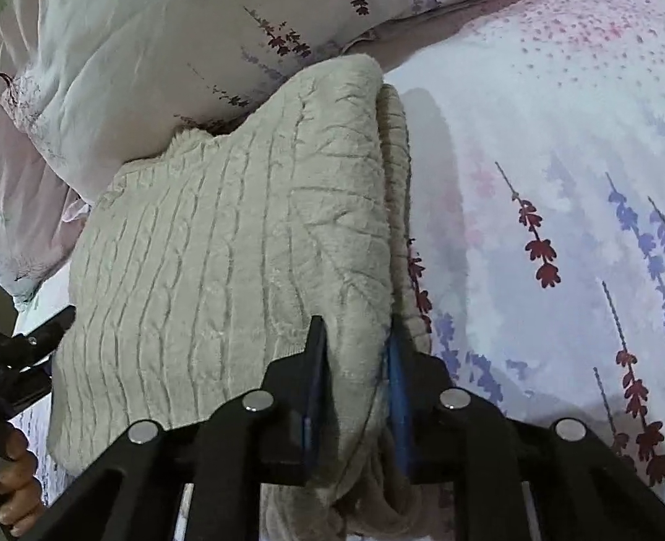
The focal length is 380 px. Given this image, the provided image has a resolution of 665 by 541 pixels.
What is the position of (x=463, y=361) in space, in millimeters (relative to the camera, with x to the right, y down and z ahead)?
(46, 33, 127)

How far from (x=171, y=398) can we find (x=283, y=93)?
0.163 m

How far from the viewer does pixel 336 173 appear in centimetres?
13.4

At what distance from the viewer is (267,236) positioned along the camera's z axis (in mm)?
144

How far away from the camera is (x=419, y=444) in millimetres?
70

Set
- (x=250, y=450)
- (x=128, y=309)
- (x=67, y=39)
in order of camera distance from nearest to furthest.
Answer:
(x=250, y=450) < (x=128, y=309) < (x=67, y=39)

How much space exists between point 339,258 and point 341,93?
0.267ft

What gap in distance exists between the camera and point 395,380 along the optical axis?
89 mm

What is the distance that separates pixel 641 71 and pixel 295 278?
7.49 inches

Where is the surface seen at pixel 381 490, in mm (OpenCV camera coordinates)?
(14, 68, 102)

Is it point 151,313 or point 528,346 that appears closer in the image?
point 528,346

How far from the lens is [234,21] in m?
0.195

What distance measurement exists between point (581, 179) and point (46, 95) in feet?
1.322

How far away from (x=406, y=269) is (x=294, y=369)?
71 millimetres

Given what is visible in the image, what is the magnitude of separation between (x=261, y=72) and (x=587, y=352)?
0.851 ft

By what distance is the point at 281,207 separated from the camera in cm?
14.5

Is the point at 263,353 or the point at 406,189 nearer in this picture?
the point at 263,353

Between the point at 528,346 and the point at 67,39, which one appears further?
the point at 67,39

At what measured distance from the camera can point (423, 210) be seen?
0.541ft

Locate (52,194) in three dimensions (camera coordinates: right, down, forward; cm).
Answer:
(-38.2, -9.3, 40.5)

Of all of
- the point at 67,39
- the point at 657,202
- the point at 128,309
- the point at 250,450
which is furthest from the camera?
the point at 67,39

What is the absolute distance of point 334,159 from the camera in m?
0.138

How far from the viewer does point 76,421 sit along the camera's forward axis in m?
0.177
